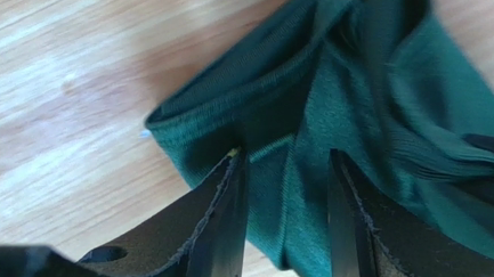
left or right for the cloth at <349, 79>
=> Right
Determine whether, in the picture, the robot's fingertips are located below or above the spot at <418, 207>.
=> Above
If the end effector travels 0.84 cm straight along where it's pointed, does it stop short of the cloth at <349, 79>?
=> Yes
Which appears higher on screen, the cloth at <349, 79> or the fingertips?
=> The cloth at <349, 79>
